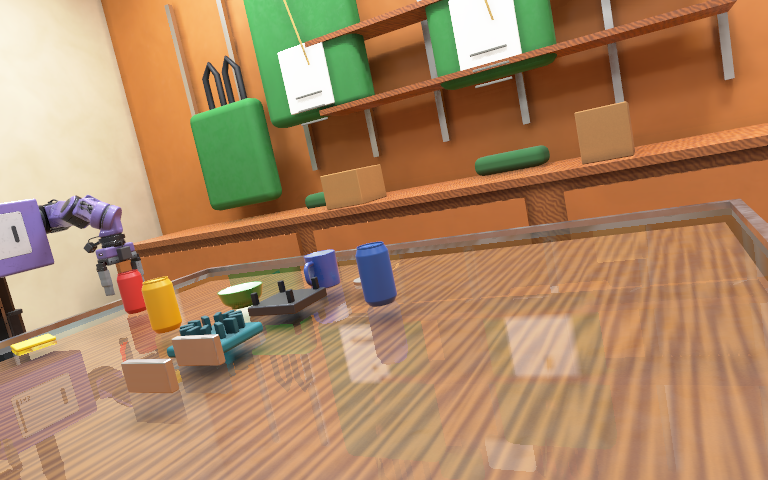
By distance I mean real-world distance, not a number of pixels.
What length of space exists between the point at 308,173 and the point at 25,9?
2274 mm

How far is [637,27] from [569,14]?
516mm

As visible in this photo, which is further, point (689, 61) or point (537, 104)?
point (537, 104)

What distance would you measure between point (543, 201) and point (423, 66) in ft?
4.541

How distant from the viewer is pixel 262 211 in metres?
3.974

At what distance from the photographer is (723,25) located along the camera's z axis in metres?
2.487

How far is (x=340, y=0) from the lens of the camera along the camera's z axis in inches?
117.91

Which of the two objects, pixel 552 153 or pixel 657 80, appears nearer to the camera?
pixel 657 80

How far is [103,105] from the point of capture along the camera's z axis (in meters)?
4.147

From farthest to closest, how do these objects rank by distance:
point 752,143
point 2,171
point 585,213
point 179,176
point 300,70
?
point 179,176 → point 2,171 → point 300,70 → point 585,213 → point 752,143

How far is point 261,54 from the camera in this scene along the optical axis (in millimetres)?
3289

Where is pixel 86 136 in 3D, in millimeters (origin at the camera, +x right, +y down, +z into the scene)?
(-2233, -777, 3991)

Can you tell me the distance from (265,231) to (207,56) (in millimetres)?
1748

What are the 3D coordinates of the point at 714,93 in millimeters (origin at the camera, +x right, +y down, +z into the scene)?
(1619, -717, 2604)

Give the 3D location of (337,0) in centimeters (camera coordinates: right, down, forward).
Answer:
(-26.2, -135.1, 299.8)

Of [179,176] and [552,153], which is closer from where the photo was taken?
[552,153]

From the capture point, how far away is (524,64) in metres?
2.652

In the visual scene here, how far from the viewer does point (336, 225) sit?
8.885 feet

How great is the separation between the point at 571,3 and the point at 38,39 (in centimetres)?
356.5

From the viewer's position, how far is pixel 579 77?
2.849 meters

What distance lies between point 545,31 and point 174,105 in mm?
2871

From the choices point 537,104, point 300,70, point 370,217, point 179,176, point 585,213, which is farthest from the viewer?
point 179,176

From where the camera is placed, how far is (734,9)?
2501 mm
